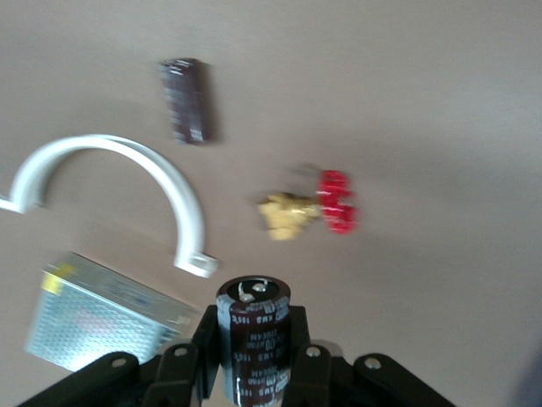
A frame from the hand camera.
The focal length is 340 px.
From the camera's viewpoint, the farther of pixel (57, 378) and the capacitor located at (253, 339) is pixel (57, 378).
Pixel (43, 307) is more remote from the camera than pixel (290, 324) by 17 cm.
From the viewpoint of this photo, pixel (450, 152) is 27 cm away.
Seen from the camera, pixel (292, 395) lies at a depth of 9 cm.
